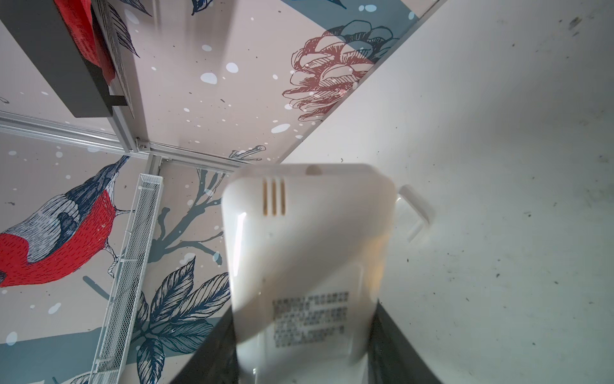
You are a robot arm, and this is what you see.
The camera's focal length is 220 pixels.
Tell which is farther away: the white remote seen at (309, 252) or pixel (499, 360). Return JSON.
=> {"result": "pixel (499, 360)"}
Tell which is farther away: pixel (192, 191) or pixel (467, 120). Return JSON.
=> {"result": "pixel (192, 191)"}
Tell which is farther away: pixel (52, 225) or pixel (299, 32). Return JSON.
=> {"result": "pixel (52, 225)"}
